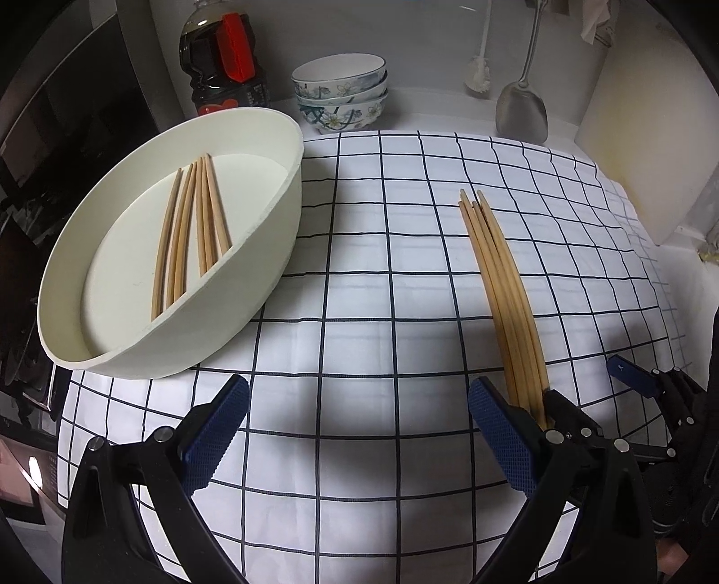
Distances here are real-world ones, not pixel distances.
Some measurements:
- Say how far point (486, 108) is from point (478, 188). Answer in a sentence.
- My estimate is 8.8 in.
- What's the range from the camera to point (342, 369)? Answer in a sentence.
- Its depth is about 6.7 in.
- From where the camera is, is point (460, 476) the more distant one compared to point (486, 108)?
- Nope
